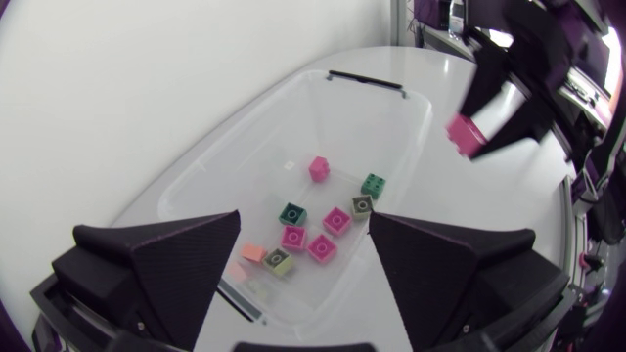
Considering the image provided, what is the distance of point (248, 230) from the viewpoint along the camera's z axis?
34.2 centimetres

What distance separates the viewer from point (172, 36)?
1.219 feet

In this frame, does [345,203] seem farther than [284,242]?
Yes

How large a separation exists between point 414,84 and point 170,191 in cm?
64.6

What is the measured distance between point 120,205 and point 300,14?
786 millimetres

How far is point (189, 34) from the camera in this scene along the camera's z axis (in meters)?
0.401

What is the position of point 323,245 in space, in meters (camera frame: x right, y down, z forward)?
(0.027, 0.120, 0.290)

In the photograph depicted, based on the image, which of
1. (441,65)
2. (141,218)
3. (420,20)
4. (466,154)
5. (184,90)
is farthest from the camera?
(420,20)

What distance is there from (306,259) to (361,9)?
1.101 metres

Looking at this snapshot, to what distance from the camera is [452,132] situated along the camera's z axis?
0.518 ft

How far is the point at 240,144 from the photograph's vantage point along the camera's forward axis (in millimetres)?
251

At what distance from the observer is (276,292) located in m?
0.269

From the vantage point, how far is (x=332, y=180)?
388 millimetres

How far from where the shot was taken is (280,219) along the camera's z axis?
12.81 inches

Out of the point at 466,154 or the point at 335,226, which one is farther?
the point at 335,226

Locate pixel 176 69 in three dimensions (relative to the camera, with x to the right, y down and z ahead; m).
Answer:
(-0.291, -0.205, 0.417)

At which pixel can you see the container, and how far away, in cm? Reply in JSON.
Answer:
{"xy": [411, 108], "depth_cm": 25.2}

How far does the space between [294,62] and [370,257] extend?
70.9cm
